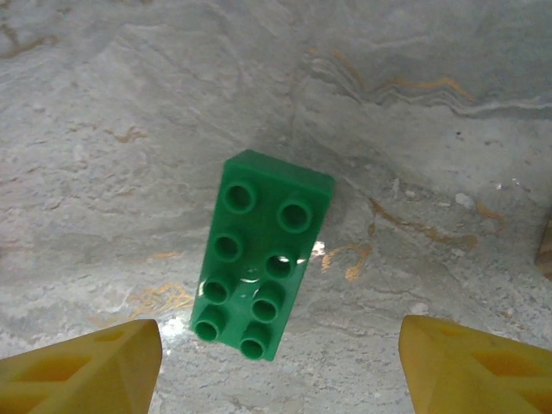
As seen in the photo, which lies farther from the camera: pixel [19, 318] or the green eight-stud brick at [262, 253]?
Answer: pixel [19, 318]
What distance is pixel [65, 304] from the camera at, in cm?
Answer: around 15.4 cm
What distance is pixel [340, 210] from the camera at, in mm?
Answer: around 112 mm
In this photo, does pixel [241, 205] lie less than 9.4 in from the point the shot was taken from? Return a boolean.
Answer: true
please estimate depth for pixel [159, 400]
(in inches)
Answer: around 6.4 in
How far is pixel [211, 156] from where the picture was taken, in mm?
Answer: around 116 mm
